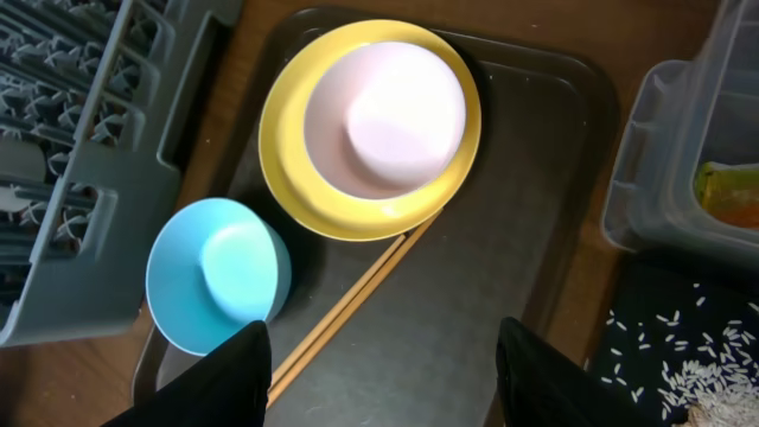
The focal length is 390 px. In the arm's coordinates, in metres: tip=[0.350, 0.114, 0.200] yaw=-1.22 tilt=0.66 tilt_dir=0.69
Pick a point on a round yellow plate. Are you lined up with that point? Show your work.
Round yellow plate: pixel (344, 217)
Where the gripper would land if it went straight down: (446, 307)
Error right in the image: about -0.081 m
Error up in the image: about 0.071 m
Image right, in the arm's axes = (cos(yaw), sin(yaw)) = (cos(-1.22), sin(-1.22)) = (0.344, -0.939)
Image up, in the arm's axes = (-sin(yaw), cos(yaw)) = (0.939, 0.344)
Move = error right * image right + error up * image up = -0.081 * (0.344, -0.939) + 0.071 * (0.939, 0.344) = (0.039, 0.100) m
Target = tip + move = (0.350, 0.114) + (0.039, 0.100) = (0.389, 0.214) m
Length of the move = sqrt(0.039^2 + 0.100^2) = 0.107 m
Lined up (within 0.02 m)? 0.107 >= 0.02, so no
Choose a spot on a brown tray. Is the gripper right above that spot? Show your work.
Brown tray: pixel (401, 373)
Where the gripper would land if it went straight down: (446, 307)
Error right in the image: about -0.035 m
Error up in the image: about -0.050 m
Image right, in the arm's axes = (cos(yaw), sin(yaw)) = (cos(-1.22), sin(-1.22)) = (0.344, -0.939)
Image up, in the arm's axes = (-sin(yaw), cos(yaw)) = (0.939, 0.344)
Move = error right * image right + error up * image up = -0.035 * (0.344, -0.939) + (-0.050) * (0.939, 0.344) = (-0.059, 0.016) m
Target = tip + move = (0.350, 0.114) + (-0.059, 0.016) = (0.291, 0.130) m
Length of the move = sqrt((-0.059)^2 + 0.016^2) = 0.061 m
Lined up (within 0.02 m)? 0.061 >= 0.02, so no
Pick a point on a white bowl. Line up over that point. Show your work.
White bowl: pixel (386, 110)
Where the gripper would land if it went straight down: (446, 307)
Error right in the image: about -0.044 m
Error up in the image: about 0.158 m
Image right, in the arm's axes = (cos(yaw), sin(yaw)) = (cos(-1.22), sin(-1.22)) = (0.344, -0.939)
Image up, in the arm's axes = (-sin(yaw), cos(yaw)) = (0.939, 0.344)
Move = error right * image right + error up * image up = -0.044 * (0.344, -0.939) + 0.158 * (0.939, 0.344) = (0.133, 0.096) m
Target = tip + move = (0.350, 0.114) + (0.133, 0.096) = (0.483, 0.210) m
Length of the move = sqrt(0.133^2 + 0.096^2) = 0.164 m
Already lined up (within 0.02 m)? 0.164 >= 0.02, so no
